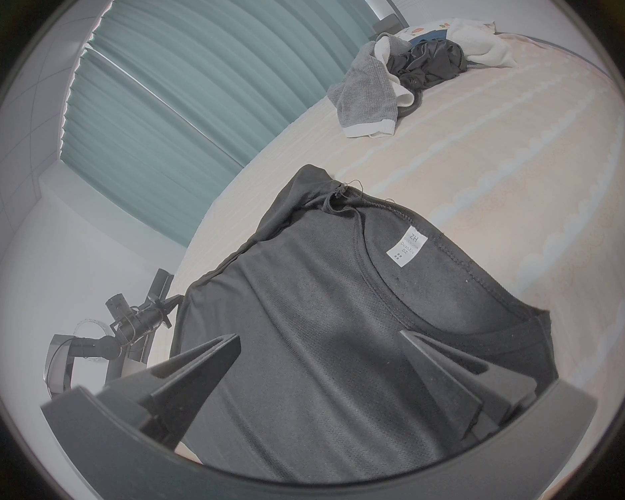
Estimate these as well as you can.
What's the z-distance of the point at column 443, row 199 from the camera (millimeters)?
Approx. 125 millimetres.
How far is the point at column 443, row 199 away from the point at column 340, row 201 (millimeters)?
Approx. 111 millimetres.
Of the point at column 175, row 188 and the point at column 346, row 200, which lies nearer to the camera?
The point at column 346, row 200.
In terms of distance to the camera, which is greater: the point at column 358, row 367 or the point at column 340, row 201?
The point at column 340, row 201.
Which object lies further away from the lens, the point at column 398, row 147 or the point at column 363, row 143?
The point at column 363, row 143.
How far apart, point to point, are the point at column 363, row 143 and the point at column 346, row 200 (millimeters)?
Approx. 143 millimetres.
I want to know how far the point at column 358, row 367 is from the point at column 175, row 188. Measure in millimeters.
Approx. 2170 millimetres.
